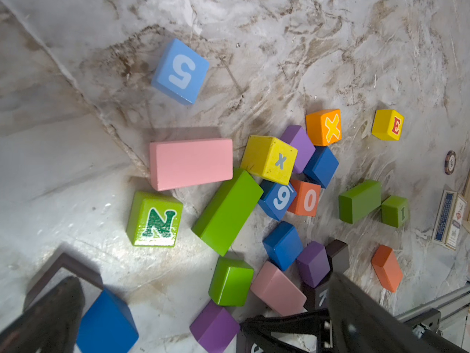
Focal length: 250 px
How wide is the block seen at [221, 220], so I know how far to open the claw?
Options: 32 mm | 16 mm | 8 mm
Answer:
32 mm
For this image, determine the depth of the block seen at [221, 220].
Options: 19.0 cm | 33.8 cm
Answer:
19.0 cm
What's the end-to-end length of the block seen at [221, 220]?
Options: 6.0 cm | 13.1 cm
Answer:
6.0 cm
